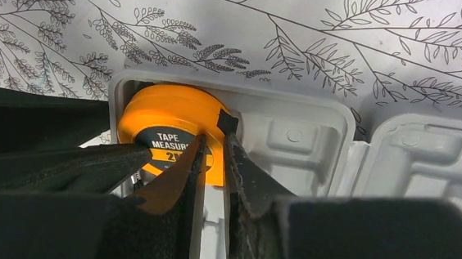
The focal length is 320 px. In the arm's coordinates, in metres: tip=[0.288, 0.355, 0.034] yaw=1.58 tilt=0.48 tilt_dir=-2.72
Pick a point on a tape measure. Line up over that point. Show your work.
Tape measure: at (164, 116)
Going straight down, the gripper lands at: (223, 115)
Error right in the picture: about -0.021 m
Error up in the picture: about 0.012 m
Picture right, in the arm's axes = (cos(yaw), sin(yaw)) = (cos(1.58), sin(1.58)) = (-0.009, 1.000)
Picture up, in the arm's axes = (-sin(yaw), cos(yaw)) = (-1.000, -0.009)
Move = error right * picture right + error up * picture up = -0.021 * (-0.009, 1.000) + 0.012 * (-1.000, -0.009) = (-0.012, -0.021) m
Goal = tip + move = (0.288, 0.355) + (-0.012, -0.021) = (0.276, 0.334) m
Distance to move = sqrt((-0.012)^2 + (-0.021)^2) = 0.024 m
Lined up before moving (within 0.02 m)? 0.024 >= 0.02, so no
